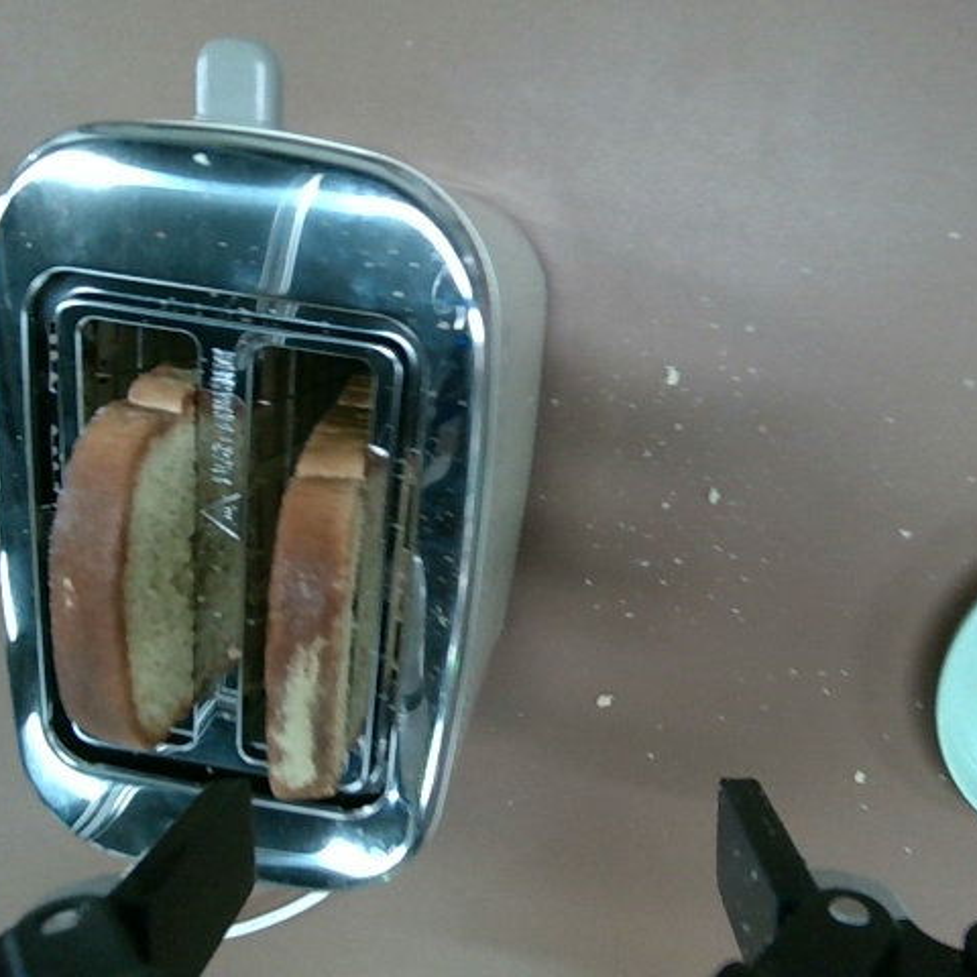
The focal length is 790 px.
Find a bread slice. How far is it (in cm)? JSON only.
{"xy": [121, 579], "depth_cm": 19.7}
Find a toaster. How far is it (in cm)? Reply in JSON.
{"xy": [235, 249], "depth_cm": 21.1}
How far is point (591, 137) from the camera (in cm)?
36.4
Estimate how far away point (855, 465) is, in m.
0.396
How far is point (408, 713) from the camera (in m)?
0.251
